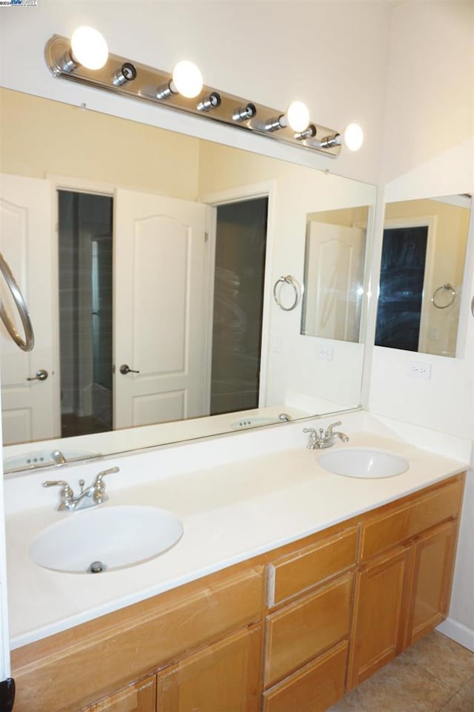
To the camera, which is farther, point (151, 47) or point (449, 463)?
point (449, 463)

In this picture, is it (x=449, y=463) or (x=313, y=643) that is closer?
(x=313, y=643)

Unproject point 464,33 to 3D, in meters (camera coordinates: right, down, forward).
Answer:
(0.96, -1.35, 2.06)

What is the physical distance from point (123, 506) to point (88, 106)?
4.02ft

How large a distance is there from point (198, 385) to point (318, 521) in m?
0.70

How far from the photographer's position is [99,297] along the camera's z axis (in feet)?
5.44

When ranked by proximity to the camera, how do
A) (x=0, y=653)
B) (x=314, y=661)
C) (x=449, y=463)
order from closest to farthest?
(x=0, y=653) → (x=314, y=661) → (x=449, y=463)

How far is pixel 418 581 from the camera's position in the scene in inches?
78.6

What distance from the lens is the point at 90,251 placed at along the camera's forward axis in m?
1.65

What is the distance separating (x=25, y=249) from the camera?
1.47 metres

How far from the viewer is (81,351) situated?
5.35 ft

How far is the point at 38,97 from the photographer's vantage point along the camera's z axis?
1.40 metres

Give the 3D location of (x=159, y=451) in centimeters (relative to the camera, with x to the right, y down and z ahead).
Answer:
(-28, 34, 175)

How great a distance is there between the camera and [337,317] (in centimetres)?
239

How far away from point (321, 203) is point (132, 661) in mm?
1869

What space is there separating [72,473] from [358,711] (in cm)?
142

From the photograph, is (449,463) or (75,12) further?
(449,463)

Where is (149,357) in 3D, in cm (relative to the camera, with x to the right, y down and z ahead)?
(-32, 1, 180)

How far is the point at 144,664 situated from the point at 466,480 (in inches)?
62.6

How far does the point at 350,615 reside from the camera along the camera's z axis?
5.61ft

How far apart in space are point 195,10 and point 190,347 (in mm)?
1157

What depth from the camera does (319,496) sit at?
5.52ft

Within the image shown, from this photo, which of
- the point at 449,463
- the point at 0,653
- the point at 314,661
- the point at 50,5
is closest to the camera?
the point at 0,653
